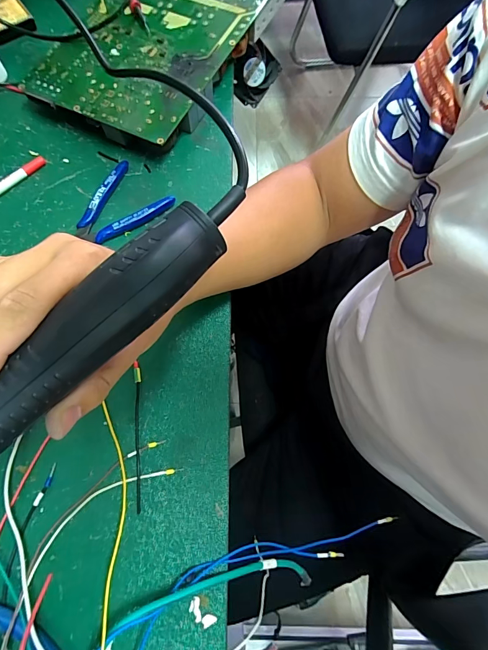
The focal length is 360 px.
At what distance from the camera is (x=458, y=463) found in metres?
0.27

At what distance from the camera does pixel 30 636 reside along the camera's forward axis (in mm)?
234

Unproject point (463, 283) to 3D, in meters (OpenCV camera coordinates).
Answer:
(0.145, -0.029, 0.250)

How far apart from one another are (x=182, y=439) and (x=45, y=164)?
0.34 m

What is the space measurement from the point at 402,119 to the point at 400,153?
25 mm

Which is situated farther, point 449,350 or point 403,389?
point 403,389

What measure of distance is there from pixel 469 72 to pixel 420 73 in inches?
1.93

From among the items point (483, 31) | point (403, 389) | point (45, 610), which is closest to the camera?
point (483, 31)

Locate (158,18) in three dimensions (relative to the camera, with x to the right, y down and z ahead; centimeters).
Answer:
(-10.8, -38.2, 41.1)

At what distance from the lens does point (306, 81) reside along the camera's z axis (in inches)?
60.42

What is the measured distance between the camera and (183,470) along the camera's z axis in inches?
11.76

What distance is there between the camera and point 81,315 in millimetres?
145

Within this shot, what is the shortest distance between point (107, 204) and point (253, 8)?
12.35 inches

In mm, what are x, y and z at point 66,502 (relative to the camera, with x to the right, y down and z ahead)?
(-144, 141, 287)

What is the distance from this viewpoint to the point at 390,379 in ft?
1.16

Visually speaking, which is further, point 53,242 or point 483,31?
point 483,31

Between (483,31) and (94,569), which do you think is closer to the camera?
(483,31)

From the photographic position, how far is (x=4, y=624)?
0.824ft

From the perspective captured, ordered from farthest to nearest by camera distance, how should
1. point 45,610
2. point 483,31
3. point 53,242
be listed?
point 45,610, point 483,31, point 53,242

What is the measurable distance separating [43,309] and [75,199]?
0.28 meters

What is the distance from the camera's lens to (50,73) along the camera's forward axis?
1.249 ft

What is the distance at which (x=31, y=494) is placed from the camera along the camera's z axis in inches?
11.18

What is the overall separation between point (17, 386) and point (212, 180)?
0.31 meters
